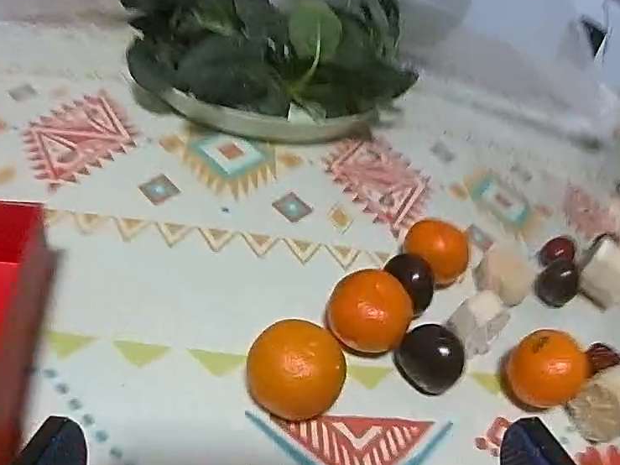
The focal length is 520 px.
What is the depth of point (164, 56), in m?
0.303
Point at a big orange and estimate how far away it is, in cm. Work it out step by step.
Pixel: (297, 370)
Opposite edges: (248, 351), (341, 391)
Size in the image = √((341 − 248)² + (391 − 351)²) = 101 px
Real size ≈ 3.5 cm
Distance = focal length × real size ÷ size in the image = 520 × 3.5 ÷ 101 = 18.0 cm
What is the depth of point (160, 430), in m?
0.172
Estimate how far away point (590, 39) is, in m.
0.546
